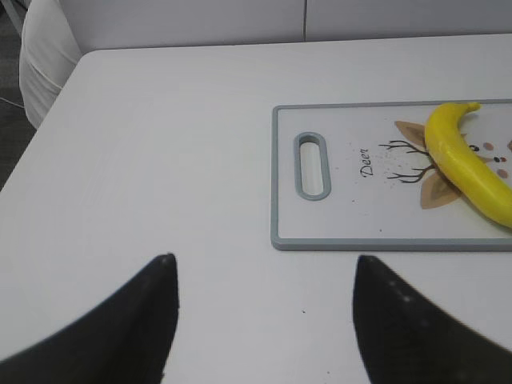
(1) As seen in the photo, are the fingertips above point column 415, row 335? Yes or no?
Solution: Yes.
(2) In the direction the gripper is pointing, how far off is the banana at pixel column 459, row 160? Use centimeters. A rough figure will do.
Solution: 30 centimeters in the pointing direction.
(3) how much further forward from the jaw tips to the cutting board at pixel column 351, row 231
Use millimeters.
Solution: The cutting board at pixel column 351, row 231 is 256 millimeters ahead.
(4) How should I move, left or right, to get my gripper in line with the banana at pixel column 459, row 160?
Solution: I'm going with right.
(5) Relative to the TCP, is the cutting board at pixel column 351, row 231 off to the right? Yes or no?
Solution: Yes.
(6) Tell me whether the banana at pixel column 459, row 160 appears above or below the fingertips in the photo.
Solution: In the photo, the banana at pixel column 459, row 160 is above the fingertips.
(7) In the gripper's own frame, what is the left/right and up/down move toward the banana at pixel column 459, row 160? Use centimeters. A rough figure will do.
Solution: The alignment correction needed for the banana at pixel column 459, row 160 in the gripper's frame is 21 centimeters to the right and 5 centimeters down.
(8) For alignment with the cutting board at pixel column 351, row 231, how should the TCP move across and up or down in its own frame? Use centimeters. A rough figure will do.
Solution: Shift 9 centimeters to the right and 12 centimeters down.
